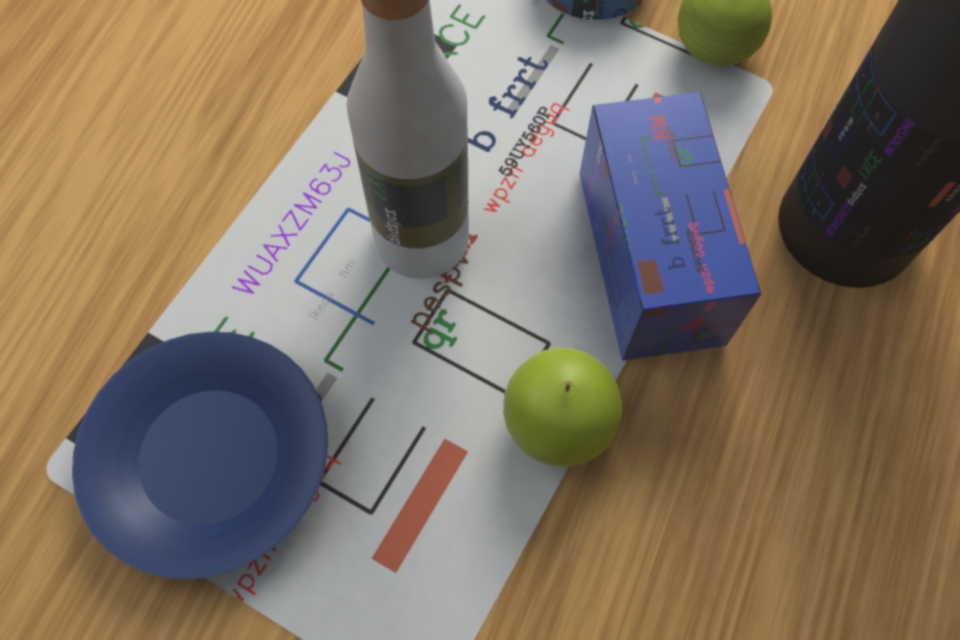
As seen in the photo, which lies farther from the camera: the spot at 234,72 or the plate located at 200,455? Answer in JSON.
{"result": "spot at 234,72"}
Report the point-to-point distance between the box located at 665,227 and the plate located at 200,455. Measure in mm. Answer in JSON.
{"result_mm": 290}
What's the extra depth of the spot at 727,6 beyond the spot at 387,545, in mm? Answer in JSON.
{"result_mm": 83}
